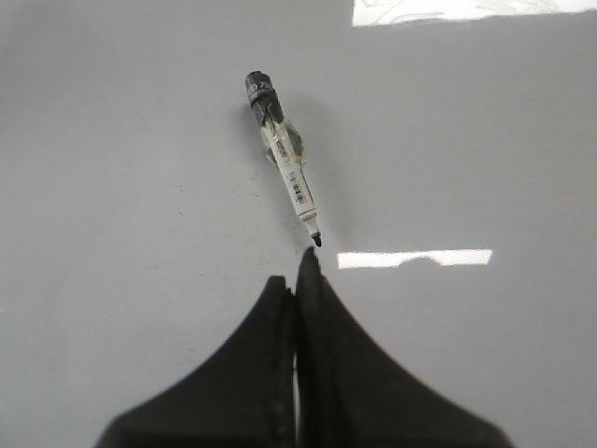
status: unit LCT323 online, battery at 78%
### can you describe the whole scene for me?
a white marker with dark ends rests at a slant against a smooth, pale grey surface. a dark, pointed gripper comes up from the bottom of the view, with its tip near the marker. there are also two bright white patches on the surface, which look like reflections of lights.

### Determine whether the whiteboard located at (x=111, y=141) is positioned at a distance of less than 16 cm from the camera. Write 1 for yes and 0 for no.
0

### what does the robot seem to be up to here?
it seems to be reaching for the marker on the pale surface.

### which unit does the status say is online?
the unit that's online is LCT323.

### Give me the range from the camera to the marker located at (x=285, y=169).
32.8 cm

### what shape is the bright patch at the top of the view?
roughly a long rectangle

